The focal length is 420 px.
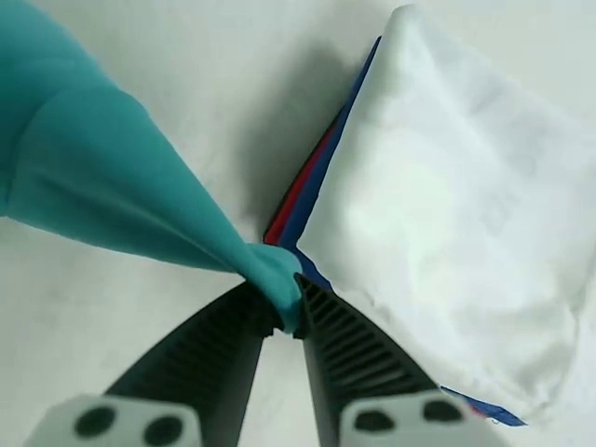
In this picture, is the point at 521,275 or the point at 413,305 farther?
the point at 521,275

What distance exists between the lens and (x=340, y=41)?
0.768ft

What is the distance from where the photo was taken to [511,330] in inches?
7.29

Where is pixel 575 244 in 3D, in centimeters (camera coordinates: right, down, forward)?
(13.1, 1.0, 20.7)

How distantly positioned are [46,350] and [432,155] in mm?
208

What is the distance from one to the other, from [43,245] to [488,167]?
217 millimetres

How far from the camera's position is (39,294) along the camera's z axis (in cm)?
20.7

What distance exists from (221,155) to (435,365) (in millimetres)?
145

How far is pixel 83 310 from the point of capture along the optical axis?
0.212m

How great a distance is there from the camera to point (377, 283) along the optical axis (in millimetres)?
151

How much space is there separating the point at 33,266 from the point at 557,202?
0.847 ft

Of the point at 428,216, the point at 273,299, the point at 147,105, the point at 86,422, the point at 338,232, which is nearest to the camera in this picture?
the point at 86,422

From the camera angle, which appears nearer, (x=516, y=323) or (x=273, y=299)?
(x=273, y=299)

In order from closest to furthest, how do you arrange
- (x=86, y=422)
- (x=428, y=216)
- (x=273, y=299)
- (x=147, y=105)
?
1. (x=86, y=422)
2. (x=273, y=299)
3. (x=428, y=216)
4. (x=147, y=105)

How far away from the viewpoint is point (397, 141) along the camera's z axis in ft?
0.563

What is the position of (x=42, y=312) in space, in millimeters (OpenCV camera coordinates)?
(-131, 44, 207)

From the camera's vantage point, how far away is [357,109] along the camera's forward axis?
17.8 cm

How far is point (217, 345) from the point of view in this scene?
99mm

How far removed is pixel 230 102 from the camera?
0.222m

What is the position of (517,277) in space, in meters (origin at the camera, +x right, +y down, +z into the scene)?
(0.096, 0.025, 0.195)

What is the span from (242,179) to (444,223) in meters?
0.106

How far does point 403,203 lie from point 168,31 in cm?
14.8

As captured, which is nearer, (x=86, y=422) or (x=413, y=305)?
(x=86, y=422)
